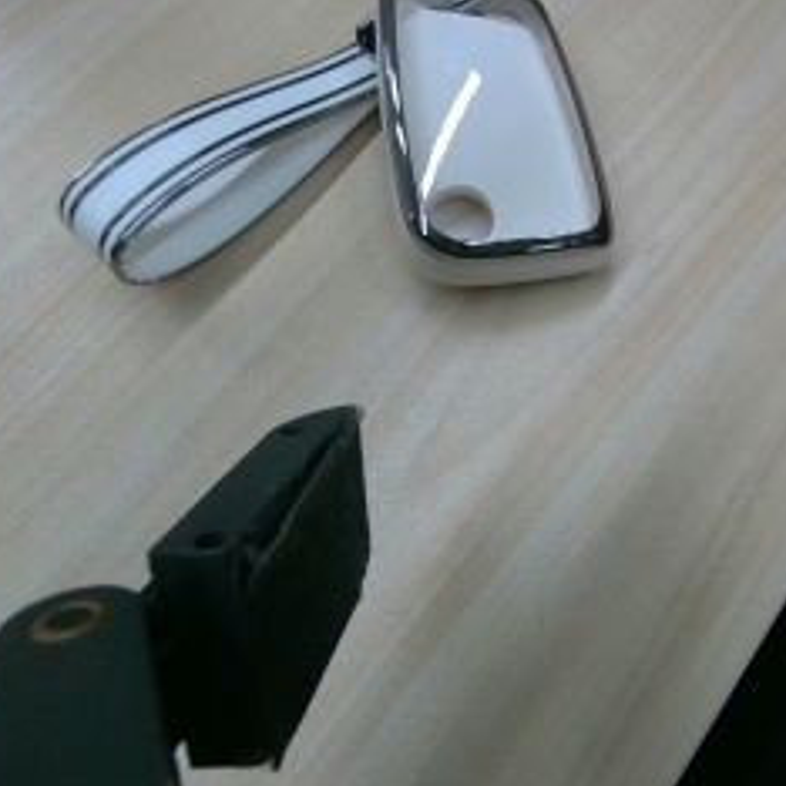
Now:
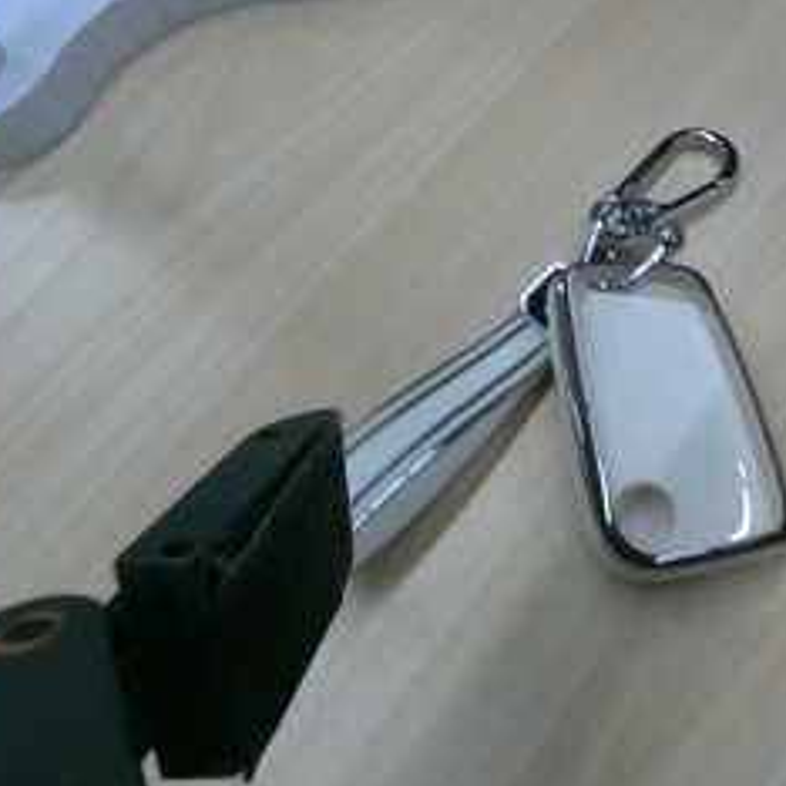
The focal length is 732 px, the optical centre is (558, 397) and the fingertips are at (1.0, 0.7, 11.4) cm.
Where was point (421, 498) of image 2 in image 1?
[240, 221]
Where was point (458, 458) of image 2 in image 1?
[279, 177]
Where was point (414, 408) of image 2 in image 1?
[228, 111]
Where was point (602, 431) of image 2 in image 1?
[420, 138]
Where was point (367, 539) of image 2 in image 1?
[182, 246]
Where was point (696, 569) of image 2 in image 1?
[515, 269]
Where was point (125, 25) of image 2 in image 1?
out of view
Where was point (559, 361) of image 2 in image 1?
[381, 75]
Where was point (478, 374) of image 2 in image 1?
[301, 90]
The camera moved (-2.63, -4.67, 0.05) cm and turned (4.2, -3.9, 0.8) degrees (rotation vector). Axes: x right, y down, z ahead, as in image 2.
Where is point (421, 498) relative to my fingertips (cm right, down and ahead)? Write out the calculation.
In image 1: (240, 221)
Lens distortion: small
With the camera's turn undone = (240, 221) rotated by (-4.2, 3.9, -0.8) degrees = (300, 285)
Parallax in y = 285 - 498 = -213 px
Pixels from centre = 285 - 397 = -112 px
Depth = (focal length * move down - pixels from centre * move ahead) / parallax = (732 * (-4.67) - (-112) * 0.05) / (-213) = (-3418.44 - (-5.6)) / (-213) = -3412.84 / (-213) = 16.0 cm
Right of the camera = (x - centre x) * depth / focal length = (421 - 558) * 16.0 / 732 = -3.0 cm
Down from the camera = (y - centre y) * depth / focal length = (498 - 397) * 16.0 / 732 = 2.2 cm
From the fingertips = (right, down, depth) - fingertips = (-3.0, 2.2, 16.0) - (1.0, 0.7, 11.4) = (-4.0, 1.5, 4.6) cm
Between the fingers? no
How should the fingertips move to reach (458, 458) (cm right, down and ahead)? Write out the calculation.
In image 1: (279, 177)
Lens distortion: small
With the camera's turn undone = (279, 177) rotated by (-4.2, 3.9, -0.8) degrees = (337, 242)
Parallax in y = 242 - 458 = -216 px
Pixels from centre = 242 - 397 = -155 px
Depth = (focal length * move down - pixels from centre * move ahead) / parallax = (732 * (-4.67) - (-155) * 0.05) / (-216) = (-3418.44 - (-7.75)) / (-216) = -3410.69 / (-216) = 15.8 cm
Right of the camera = (x - centre x) * depth / focal length = (458 - 558) * 15.8 / 732 = -2.2 cm
Down from the camera = (y - centre y) * depth / focal length = (458 - 397) * 15.8 / 732 = 1.3 cm
From the fingertips = (right, down, depth) - fingertips = (-2.2, 1.3, 15.8) - (1.0, 0.7, 11.4) = (-3.2, 0.6, 4.4) cm
Between the fingers? no
